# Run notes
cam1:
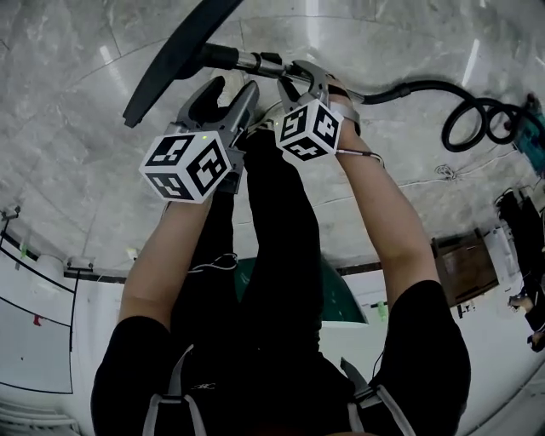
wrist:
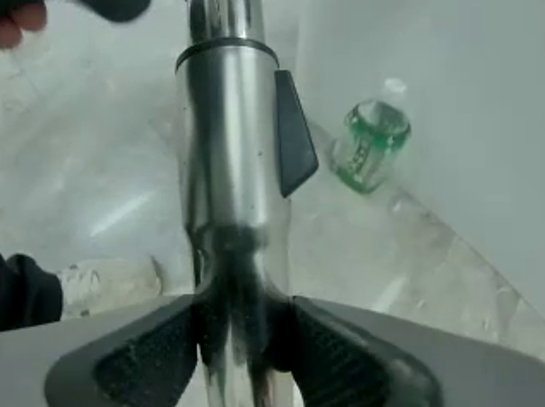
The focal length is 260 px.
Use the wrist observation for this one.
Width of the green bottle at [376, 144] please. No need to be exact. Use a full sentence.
Measured across, the green bottle at [376, 144] comes to 9 centimetres.
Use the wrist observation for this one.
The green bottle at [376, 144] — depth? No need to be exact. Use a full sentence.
Looking through the camera, the green bottle at [376, 144] is about 37 centimetres away.
